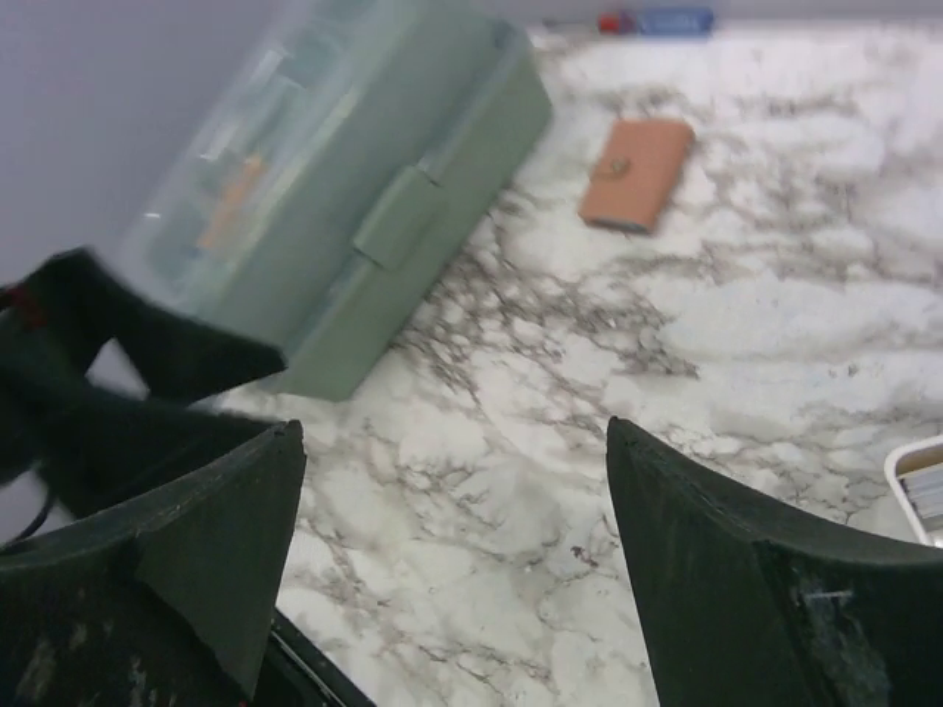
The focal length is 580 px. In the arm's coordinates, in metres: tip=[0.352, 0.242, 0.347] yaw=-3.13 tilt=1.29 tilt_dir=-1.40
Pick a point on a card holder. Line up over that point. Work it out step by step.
Card holder: pixel (637, 173)
Spot straight below the gripper: (700, 530)
Error right in the image ≈ -0.003 m
Error up in the image ≈ 0.313 m
Image right, in the arm's axes = (cos(yaw), sin(yaw)) = (cos(-3.13), sin(-3.13)) = (-1.000, -0.012)
Image up, in the arm's axes = (-sin(yaw), cos(yaw)) = (0.012, -1.000)
Move = error right · image right + error up · image up = -0.003 · (-1.000, -0.012) + 0.313 · (0.012, -1.000) = (0.007, -0.313) m
Goal = tip + move = (0.352, 0.242) + (0.007, -0.313) = (0.359, -0.071) m
Length of the move = √(0.007² + (-0.313)²) = 0.313 m
Already lined up (within 0.02 m)? 0.313 ≥ 0.02, so no
